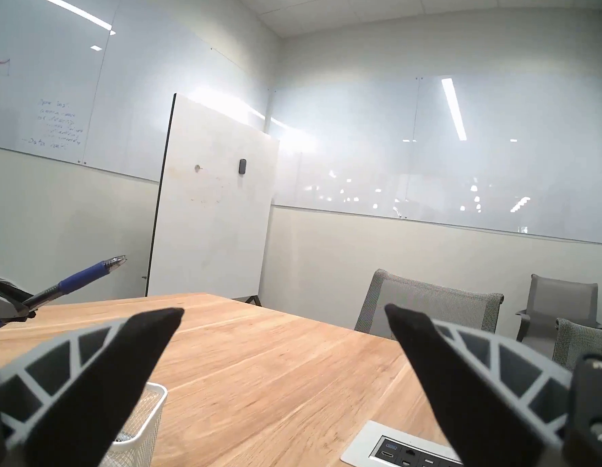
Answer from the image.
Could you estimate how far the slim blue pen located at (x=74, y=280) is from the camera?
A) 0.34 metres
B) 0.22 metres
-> B
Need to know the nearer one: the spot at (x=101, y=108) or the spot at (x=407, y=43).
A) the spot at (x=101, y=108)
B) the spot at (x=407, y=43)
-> A
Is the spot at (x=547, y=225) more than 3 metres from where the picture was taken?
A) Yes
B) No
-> B
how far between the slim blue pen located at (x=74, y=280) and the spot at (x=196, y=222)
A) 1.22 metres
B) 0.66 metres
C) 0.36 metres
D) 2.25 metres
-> D
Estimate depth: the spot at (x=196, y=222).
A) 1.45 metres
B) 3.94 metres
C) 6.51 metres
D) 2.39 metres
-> D
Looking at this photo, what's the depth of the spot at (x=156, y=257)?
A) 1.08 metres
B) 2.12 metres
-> B
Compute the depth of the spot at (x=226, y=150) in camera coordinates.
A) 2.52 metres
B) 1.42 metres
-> A
